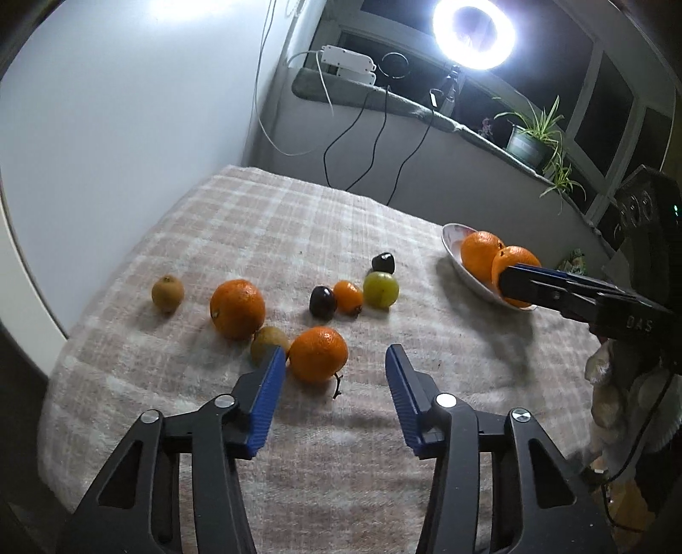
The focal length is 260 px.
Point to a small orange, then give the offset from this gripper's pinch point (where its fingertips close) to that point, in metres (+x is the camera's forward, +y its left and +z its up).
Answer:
(316, 353), offset (0.017, 0.011, -0.006)

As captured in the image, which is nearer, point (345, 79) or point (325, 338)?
point (325, 338)

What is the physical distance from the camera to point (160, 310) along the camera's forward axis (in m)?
0.161

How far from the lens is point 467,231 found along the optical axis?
0.382m

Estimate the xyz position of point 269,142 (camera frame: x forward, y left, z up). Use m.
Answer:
(0.590, 0.173, 0.362)

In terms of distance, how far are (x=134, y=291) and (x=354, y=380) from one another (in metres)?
0.185

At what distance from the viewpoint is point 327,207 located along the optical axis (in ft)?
1.156

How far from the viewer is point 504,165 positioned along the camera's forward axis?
0.588 metres

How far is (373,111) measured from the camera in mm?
522

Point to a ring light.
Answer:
(473, 31)

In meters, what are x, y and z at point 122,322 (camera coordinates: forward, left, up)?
(0.142, 0.155, -0.029)

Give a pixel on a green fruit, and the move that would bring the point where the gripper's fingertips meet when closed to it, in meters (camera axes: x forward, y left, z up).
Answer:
(380,290), offset (0.100, -0.039, 0.029)

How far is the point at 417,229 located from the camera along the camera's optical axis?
393 millimetres

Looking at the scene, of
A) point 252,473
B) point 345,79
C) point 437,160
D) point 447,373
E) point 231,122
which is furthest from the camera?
point 437,160

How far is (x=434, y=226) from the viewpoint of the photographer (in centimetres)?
43.1

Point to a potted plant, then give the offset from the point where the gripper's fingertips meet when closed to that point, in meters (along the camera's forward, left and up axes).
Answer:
[529,141], offset (0.437, -0.610, 0.484)

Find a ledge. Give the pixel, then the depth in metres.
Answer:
[382, 100], 0.507 metres

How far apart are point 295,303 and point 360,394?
89 millimetres

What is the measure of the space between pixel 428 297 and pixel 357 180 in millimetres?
464

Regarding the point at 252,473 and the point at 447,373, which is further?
the point at 447,373

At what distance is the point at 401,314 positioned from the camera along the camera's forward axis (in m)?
0.240

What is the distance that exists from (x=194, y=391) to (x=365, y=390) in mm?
113

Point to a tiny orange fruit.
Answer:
[348, 297]
